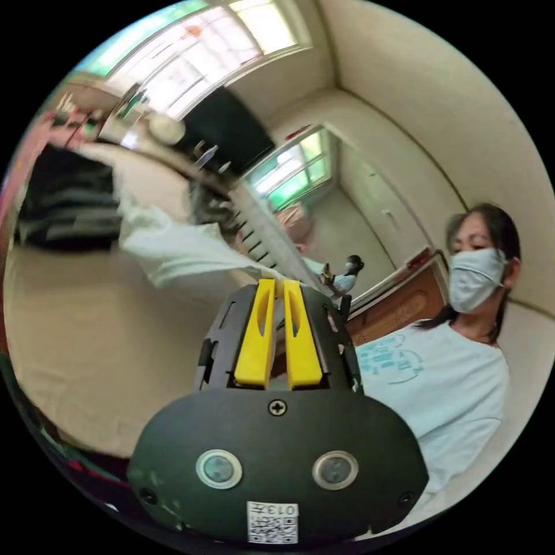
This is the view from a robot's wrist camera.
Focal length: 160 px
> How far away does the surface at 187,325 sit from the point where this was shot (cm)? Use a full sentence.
Seen from the camera, the surface at 187,325 lies at a depth of 44.7 cm.
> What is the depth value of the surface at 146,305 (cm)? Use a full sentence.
In this image, the depth of the surface at 146,305 is roughly 35.9 cm.
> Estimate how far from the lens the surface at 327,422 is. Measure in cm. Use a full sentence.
The surface at 327,422 lies at roughly 4.1 cm from the camera.
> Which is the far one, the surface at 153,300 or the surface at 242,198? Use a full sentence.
Of the surface at 153,300 and the surface at 242,198, the more remote from the camera is the surface at 242,198.
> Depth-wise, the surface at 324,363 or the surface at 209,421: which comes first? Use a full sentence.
When the surface at 324,363 and the surface at 209,421 are compared by distance to the camera, the closer is the surface at 209,421.
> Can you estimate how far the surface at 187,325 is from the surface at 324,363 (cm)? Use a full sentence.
The straight-line distance between the surface at 324,363 and the surface at 187,325 is 49.5 cm.
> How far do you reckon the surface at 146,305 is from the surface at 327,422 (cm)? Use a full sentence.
Going straight from the surface at 146,305 to the surface at 327,422 covers 49.7 cm.
